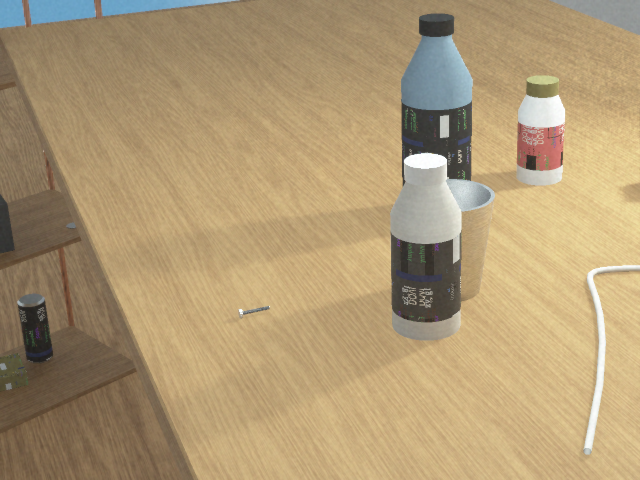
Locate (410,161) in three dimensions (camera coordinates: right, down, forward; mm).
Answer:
(63, -55, 824)

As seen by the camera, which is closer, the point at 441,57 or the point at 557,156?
the point at 441,57

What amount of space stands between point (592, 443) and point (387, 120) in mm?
658

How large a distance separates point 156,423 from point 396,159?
110.0 centimetres

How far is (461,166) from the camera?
1028 millimetres

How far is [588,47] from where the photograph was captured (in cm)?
156.4

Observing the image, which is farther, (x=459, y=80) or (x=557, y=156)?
(x=557, y=156)

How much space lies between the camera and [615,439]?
2.392 ft

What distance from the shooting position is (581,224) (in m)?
1.03

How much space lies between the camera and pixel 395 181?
3.759ft

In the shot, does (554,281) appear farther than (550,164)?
No

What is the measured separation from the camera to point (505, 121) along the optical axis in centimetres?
129.8

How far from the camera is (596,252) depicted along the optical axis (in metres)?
0.98

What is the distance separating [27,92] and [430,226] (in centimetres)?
81.6

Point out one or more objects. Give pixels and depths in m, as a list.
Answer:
- bottle (426,252): 0.825 m

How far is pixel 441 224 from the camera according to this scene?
0.82 m

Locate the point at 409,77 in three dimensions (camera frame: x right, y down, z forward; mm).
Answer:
(77, -139, 1007)

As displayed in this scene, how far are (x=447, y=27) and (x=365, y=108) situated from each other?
0.38 metres
